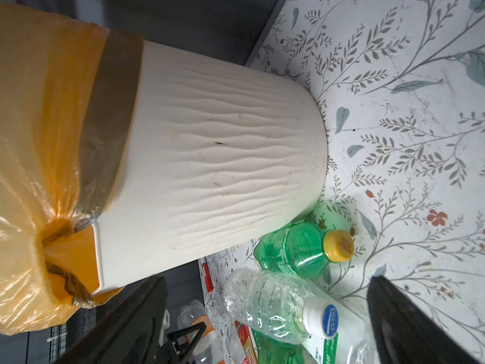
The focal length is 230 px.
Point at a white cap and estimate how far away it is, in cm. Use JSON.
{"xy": [319, 318], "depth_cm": 21.6}
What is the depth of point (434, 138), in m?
0.20
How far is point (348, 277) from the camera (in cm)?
28.2
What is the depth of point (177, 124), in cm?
18.8
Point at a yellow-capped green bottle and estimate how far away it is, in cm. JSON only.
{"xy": [299, 250], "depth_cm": 27.4}
